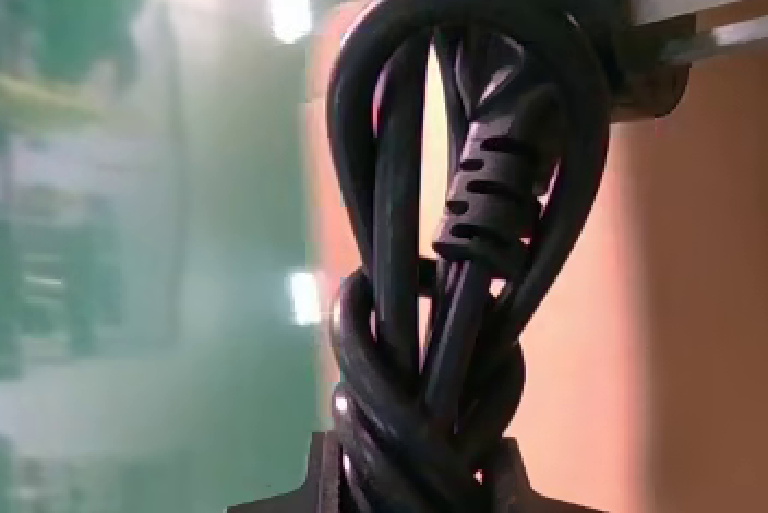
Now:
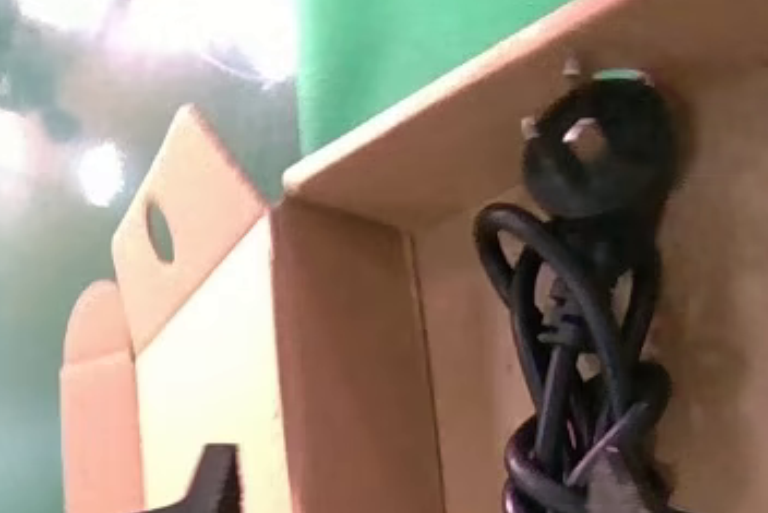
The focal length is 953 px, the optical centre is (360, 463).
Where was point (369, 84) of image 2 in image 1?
out of view
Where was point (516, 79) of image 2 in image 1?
out of view
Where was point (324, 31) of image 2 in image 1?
out of view
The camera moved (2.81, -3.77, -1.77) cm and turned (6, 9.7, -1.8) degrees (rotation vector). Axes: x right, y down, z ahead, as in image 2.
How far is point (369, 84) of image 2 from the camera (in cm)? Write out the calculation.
Same point in image 1: out of view, so can't triangulate
Depth ≈ 32.1 cm
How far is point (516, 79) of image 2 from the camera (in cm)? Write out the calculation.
Same point in image 1: out of view, so can't triangulate
Depth ≈ 22.7 cm
